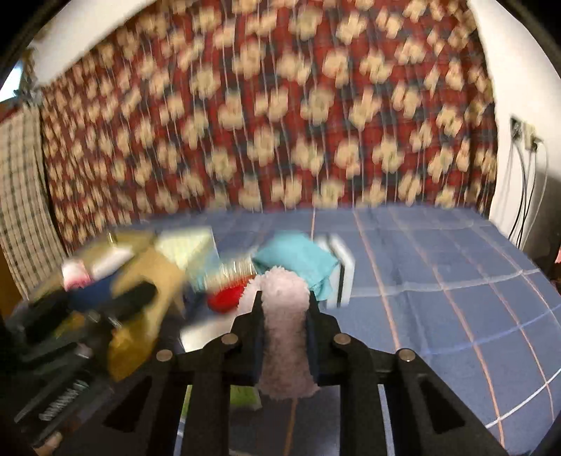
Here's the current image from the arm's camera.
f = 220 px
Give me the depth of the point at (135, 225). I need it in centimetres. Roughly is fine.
Approximately 58 centimetres
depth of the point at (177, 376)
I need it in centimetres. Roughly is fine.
Approximately 6 centimetres
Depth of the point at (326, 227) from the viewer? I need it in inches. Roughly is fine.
Approximately 16 inches
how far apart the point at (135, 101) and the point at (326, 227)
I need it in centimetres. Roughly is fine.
Approximately 59 centimetres
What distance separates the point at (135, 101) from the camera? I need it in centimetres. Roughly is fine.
Approximately 38 centimetres
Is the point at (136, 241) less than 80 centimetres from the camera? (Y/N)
Y
